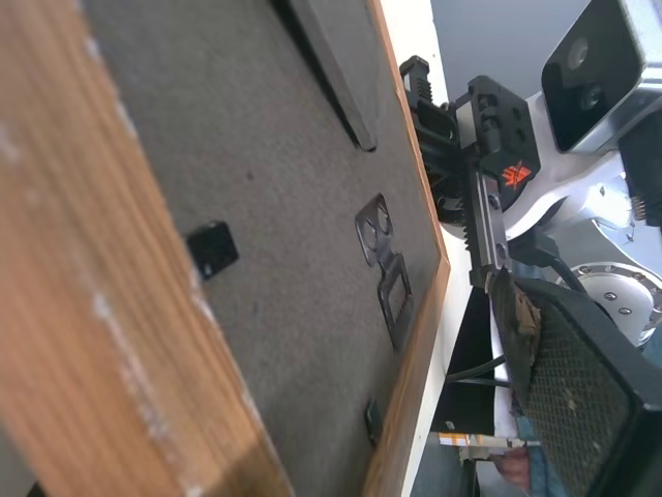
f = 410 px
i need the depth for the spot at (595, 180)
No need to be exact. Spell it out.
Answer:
Fourteen centimetres.
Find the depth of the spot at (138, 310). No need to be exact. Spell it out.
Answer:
Four centimetres.
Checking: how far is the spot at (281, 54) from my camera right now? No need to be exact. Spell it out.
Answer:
Eight centimetres.
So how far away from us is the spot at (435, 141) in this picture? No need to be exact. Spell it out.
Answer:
Sixteen centimetres.
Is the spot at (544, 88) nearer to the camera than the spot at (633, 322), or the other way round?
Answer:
The spot at (544, 88).
